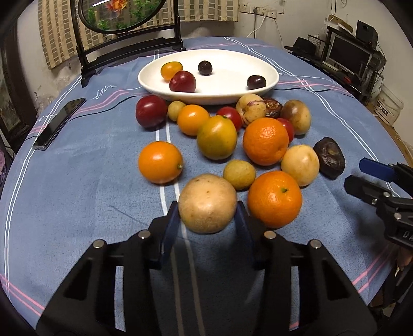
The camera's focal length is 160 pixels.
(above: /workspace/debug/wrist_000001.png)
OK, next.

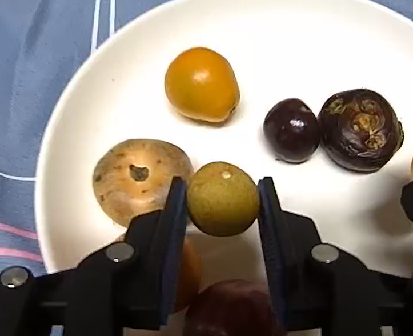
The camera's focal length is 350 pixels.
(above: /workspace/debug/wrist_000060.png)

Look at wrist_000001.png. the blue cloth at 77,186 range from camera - 13cm
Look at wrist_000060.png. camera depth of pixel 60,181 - 15cm
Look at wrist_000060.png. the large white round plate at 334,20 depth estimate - 21cm
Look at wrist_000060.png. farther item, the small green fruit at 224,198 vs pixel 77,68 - Pixel 77,68
